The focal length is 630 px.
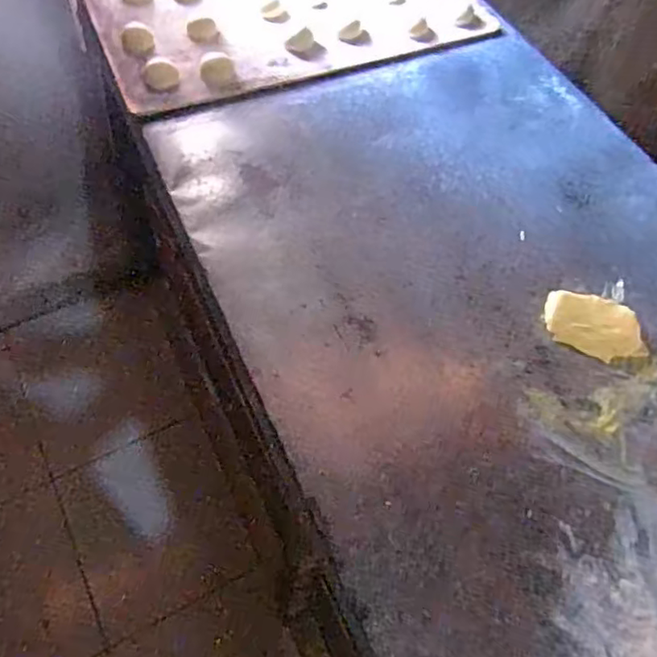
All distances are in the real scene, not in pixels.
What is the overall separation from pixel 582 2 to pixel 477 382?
1.555m

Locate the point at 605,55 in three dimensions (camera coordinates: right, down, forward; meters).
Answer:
(0.792, -0.788, 1.825)

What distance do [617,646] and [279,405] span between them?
0.361 meters

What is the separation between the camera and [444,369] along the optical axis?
0.676 meters

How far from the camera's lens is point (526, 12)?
1.755m

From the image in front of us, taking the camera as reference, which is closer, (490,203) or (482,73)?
(490,203)

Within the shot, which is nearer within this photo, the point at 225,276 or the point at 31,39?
the point at 225,276

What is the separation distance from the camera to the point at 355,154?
835 millimetres

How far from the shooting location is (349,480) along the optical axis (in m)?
0.609

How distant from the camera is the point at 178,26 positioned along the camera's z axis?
0.935 metres

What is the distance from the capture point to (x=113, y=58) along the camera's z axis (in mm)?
874

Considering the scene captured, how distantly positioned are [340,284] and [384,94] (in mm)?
347

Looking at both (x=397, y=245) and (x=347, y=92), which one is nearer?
(x=397, y=245)

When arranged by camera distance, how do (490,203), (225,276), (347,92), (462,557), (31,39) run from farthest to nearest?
(31,39) → (347,92) → (490,203) → (225,276) → (462,557)

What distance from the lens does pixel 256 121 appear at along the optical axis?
857mm

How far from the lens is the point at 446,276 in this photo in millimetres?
736

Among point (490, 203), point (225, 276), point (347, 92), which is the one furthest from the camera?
point (347, 92)

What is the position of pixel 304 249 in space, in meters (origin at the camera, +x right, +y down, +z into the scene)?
(-0.030, -0.097, 0.755)

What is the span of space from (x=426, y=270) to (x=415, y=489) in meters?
0.256

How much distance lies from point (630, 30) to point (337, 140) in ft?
4.453

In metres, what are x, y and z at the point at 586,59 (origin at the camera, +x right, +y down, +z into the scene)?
(0.749, -0.787, 1.845)

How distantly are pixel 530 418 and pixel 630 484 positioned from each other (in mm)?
107

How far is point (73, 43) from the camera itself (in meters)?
1.069
